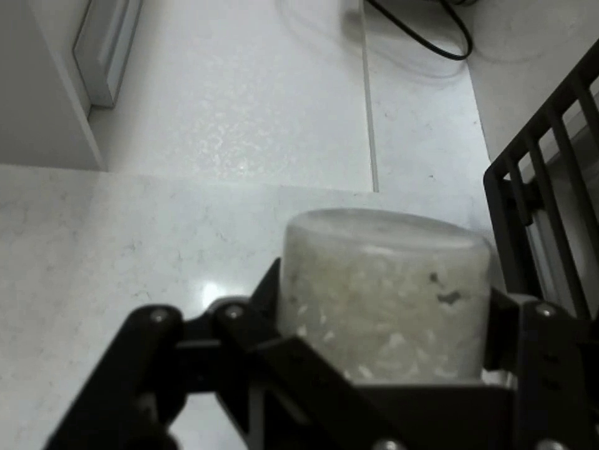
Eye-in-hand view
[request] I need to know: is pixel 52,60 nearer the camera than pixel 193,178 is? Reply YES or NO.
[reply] YES
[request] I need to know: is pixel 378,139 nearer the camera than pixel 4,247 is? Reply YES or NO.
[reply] NO
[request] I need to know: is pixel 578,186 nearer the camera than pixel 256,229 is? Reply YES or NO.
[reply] YES
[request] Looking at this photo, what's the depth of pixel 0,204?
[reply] about 0.491 m
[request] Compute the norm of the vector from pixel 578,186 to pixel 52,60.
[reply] about 0.458 m
